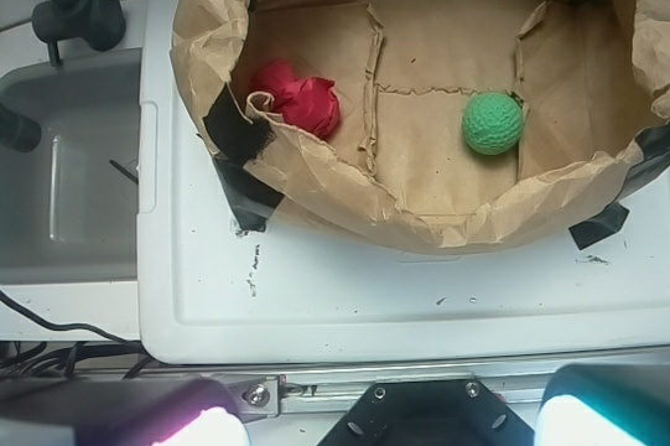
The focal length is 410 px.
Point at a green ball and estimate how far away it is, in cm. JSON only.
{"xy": [492, 122], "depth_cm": 25.3}
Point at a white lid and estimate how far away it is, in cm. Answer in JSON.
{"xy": [421, 296], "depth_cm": 28.3}
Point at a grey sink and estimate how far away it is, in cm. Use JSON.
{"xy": [62, 180], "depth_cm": 35.3}
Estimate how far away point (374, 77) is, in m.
0.291
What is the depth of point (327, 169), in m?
0.159
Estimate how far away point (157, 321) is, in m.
0.287
